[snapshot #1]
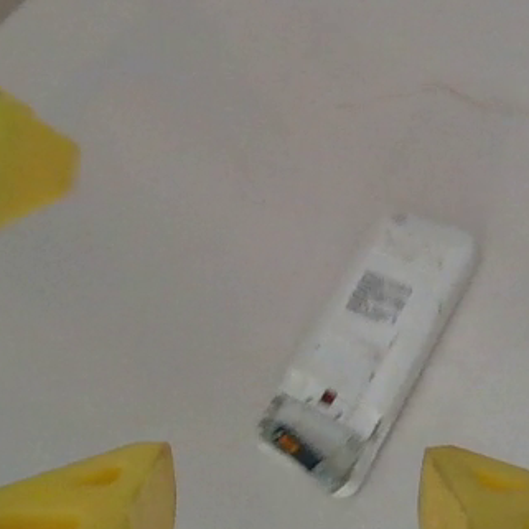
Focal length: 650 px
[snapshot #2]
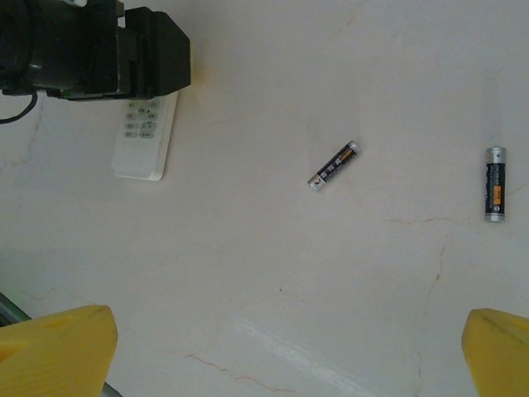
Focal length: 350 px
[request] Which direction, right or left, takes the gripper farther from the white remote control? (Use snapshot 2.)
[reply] right
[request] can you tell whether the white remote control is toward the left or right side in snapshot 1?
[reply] right
